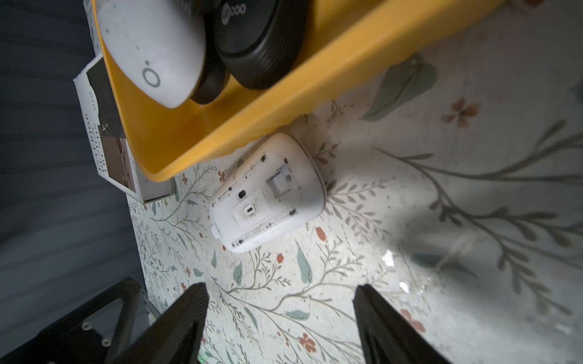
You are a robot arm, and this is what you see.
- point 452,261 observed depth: 9.4 cm.
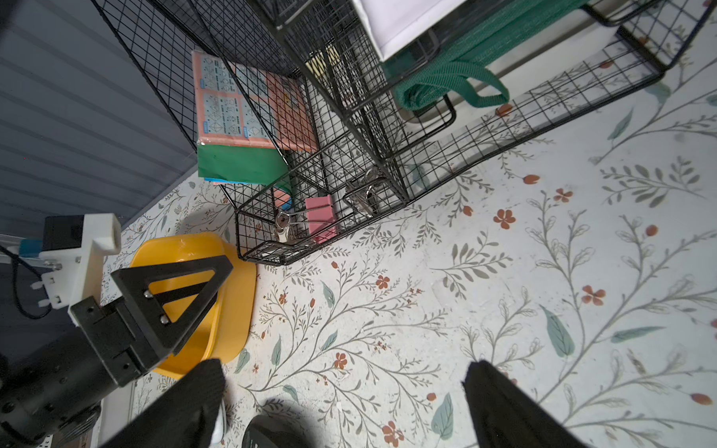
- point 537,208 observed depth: 24.0 cm.
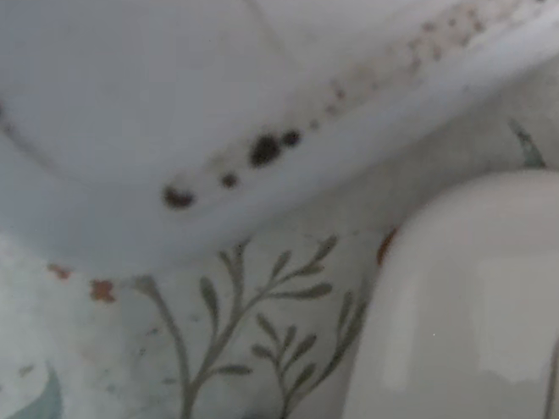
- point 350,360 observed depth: 9.9 cm.
